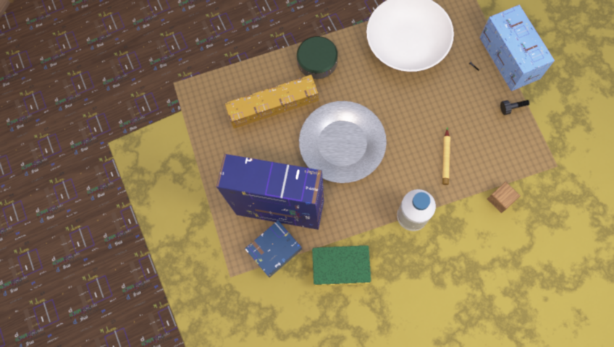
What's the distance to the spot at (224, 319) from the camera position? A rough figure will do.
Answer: 108 centimeters
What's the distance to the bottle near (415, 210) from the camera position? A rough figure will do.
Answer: 102 centimeters
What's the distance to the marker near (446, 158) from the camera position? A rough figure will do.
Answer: 114 centimeters
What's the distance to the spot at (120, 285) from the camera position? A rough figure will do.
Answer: 196 centimeters
